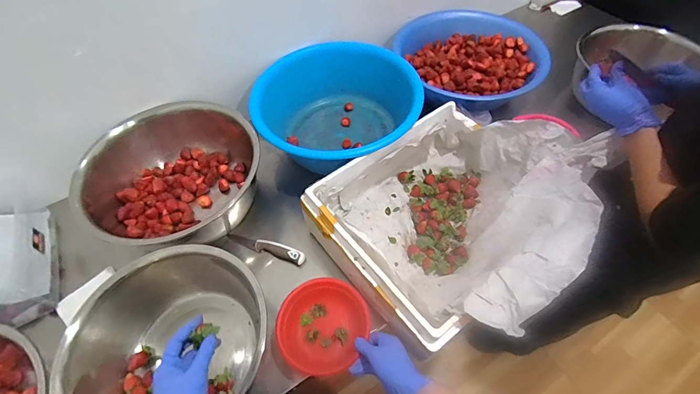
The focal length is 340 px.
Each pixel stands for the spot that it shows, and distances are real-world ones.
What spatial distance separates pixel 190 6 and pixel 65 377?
114.2cm

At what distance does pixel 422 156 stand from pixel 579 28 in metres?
0.85

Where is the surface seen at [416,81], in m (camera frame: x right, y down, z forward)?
(0.160, -0.276, 0.808)

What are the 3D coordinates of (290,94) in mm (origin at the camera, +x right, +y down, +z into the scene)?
(-155, -266, 881)

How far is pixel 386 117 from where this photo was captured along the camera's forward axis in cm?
90.8

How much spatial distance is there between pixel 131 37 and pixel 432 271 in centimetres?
117.9

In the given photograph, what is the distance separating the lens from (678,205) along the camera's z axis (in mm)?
578

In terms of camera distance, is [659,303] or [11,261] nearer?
[11,261]

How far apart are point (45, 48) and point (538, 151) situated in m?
1.28

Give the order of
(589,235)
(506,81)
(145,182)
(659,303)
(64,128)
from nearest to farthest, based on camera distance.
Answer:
(589,235)
(145,182)
(506,81)
(64,128)
(659,303)

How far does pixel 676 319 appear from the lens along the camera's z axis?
1.27 m

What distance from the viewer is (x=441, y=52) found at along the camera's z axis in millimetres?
978

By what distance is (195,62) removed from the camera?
1251 millimetres

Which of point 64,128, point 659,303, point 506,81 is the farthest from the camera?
point 659,303

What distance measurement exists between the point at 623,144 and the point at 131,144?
0.95m

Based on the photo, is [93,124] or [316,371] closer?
[316,371]

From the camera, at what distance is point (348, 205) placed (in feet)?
2.43

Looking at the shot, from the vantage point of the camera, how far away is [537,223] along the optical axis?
62.6cm

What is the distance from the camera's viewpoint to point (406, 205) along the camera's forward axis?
75.0 cm

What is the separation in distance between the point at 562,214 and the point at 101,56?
1336mm

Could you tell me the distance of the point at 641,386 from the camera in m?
1.23

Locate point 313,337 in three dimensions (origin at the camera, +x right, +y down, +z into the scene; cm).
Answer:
(-6.5, 24.9, 60.1)
